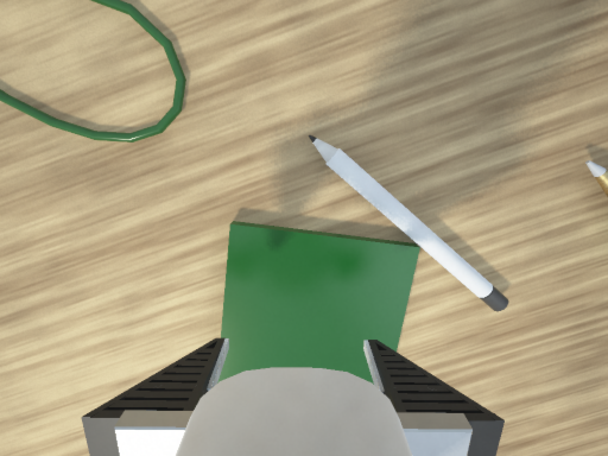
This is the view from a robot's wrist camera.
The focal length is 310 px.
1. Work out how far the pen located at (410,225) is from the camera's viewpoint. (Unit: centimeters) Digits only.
15.6
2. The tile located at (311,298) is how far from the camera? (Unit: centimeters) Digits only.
16.6
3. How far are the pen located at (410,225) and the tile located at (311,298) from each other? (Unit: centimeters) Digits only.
6.3
